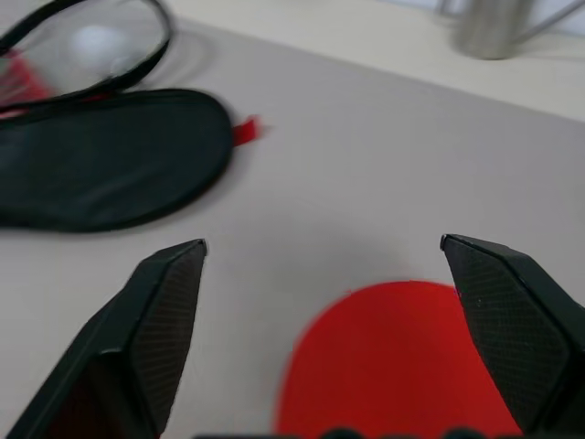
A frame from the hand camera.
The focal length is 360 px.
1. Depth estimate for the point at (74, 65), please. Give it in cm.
37 centimetres
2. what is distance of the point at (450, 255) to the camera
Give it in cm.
10 centimetres
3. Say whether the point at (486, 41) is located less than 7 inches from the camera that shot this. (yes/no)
no
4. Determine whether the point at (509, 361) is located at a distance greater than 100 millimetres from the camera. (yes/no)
no
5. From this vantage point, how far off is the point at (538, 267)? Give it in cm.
7 centimetres
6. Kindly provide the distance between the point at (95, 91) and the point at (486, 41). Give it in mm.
423 millimetres
